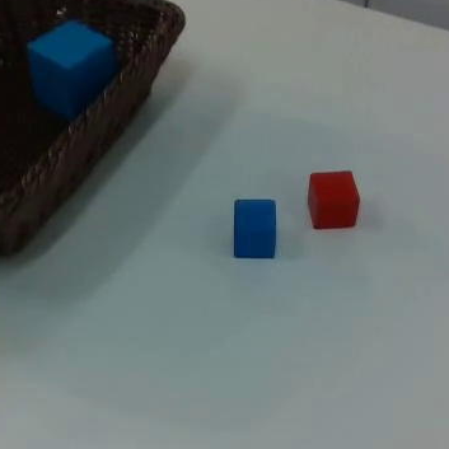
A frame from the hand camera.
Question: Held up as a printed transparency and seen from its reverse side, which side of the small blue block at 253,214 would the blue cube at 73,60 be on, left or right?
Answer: right

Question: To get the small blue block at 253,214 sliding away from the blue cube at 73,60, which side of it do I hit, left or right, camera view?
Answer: left

